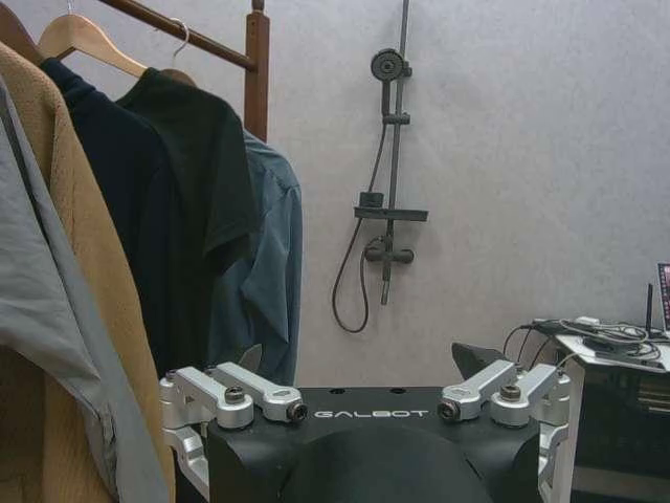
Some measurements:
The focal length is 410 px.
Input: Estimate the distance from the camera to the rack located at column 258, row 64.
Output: It's roughly 0.87m from the lens.
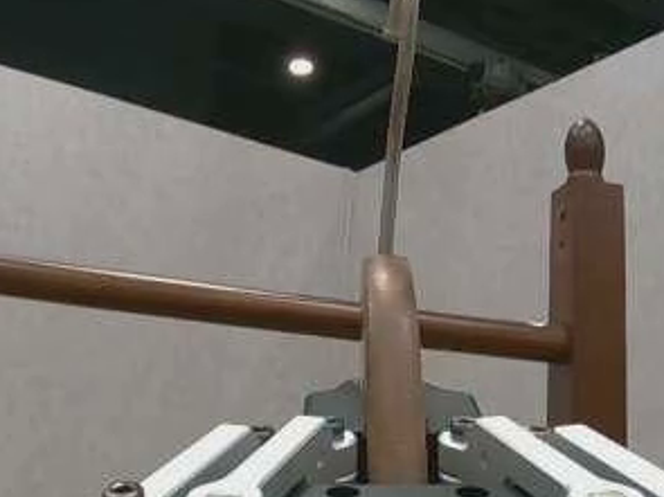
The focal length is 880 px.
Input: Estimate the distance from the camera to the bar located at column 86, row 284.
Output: It's roughly 0.51m from the lens.
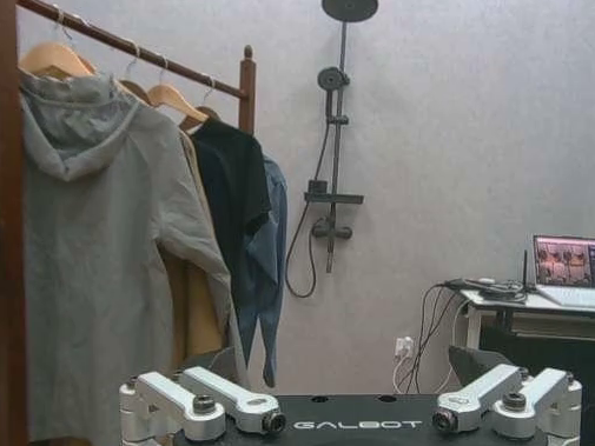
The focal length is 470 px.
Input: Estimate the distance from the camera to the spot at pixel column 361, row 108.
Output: It's roughly 2.23m from the lens.
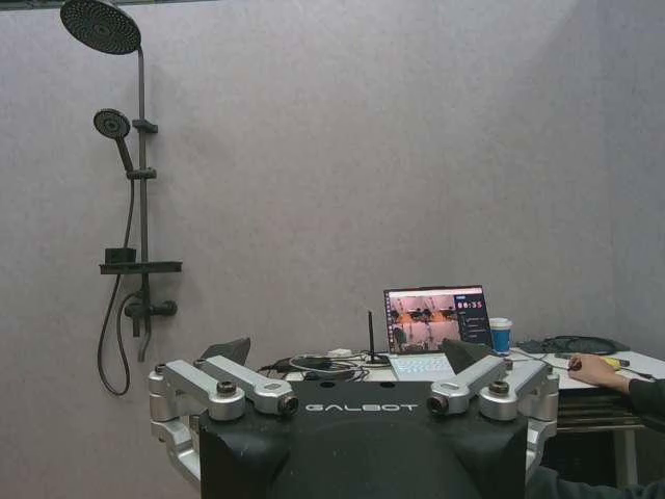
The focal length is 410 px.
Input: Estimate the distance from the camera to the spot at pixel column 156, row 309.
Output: It's roughly 1.56m from the lens.
